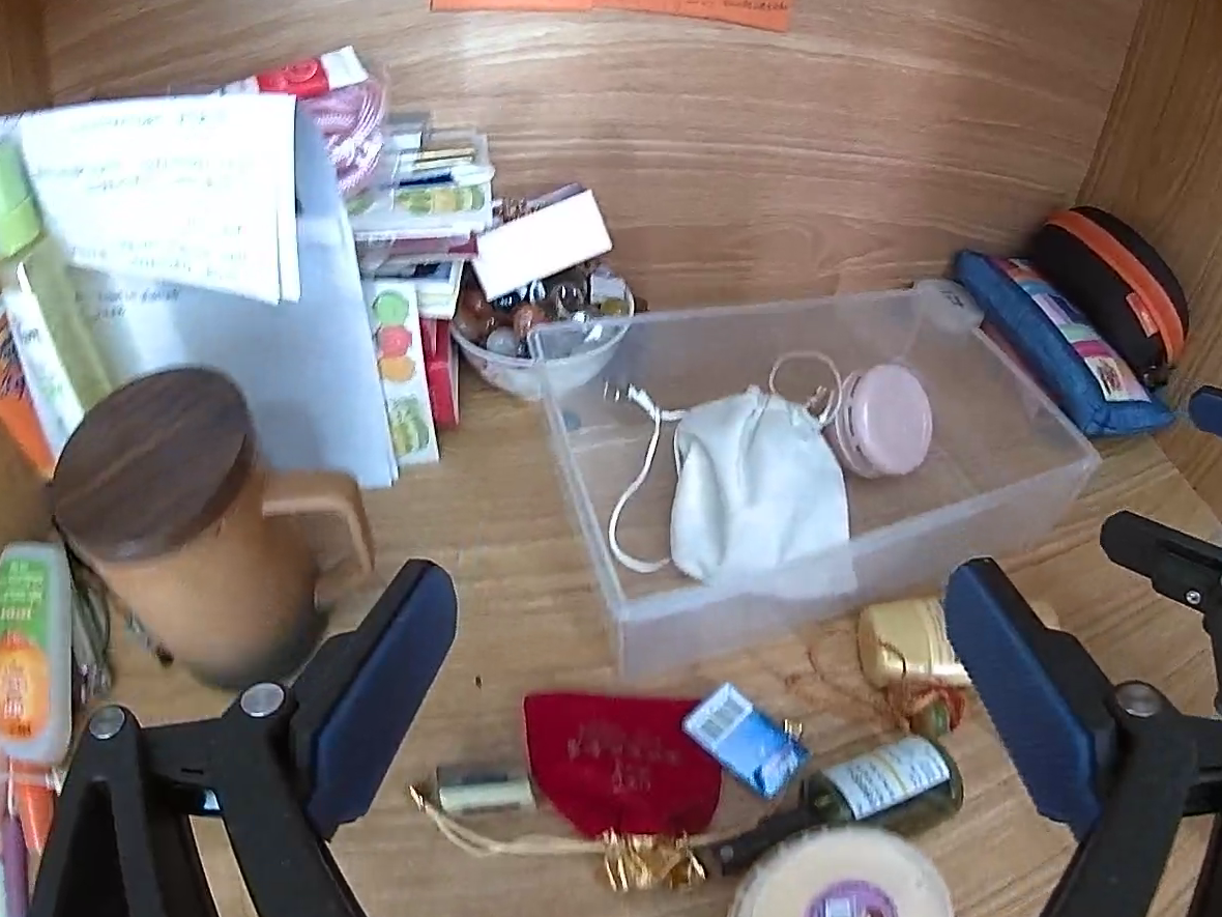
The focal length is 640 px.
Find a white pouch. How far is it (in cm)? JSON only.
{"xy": [762, 485], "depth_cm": 28.0}
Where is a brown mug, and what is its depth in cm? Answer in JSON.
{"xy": [164, 494], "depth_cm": 14.4}
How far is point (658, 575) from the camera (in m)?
0.291
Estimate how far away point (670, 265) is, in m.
0.428
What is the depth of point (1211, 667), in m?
0.269
